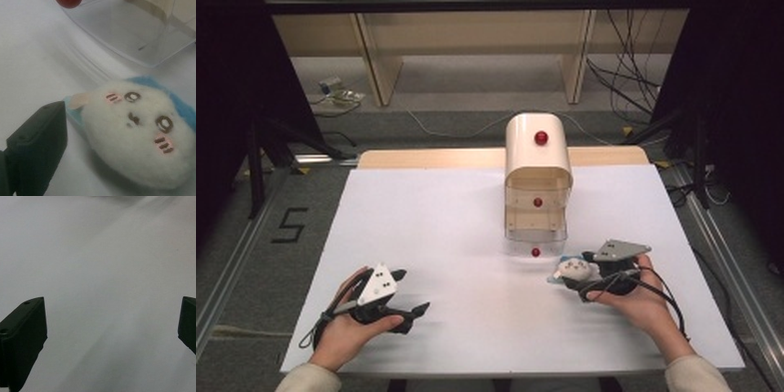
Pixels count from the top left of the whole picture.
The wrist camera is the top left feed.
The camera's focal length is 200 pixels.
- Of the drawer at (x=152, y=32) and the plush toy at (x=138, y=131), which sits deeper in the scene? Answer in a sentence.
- Measured from the camera, the farther of the drawer at (x=152, y=32) and the plush toy at (x=138, y=131) is the drawer.
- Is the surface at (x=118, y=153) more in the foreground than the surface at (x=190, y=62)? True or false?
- True
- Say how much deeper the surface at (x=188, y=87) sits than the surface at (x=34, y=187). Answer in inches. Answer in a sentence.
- Along the optical axis, the surface at (x=188, y=87) is offset behind the surface at (x=34, y=187) by 2.9 inches.
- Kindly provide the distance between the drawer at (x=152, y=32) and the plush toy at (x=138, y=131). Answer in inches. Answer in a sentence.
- The drawer at (x=152, y=32) and the plush toy at (x=138, y=131) sit about 5.0 inches from each other.
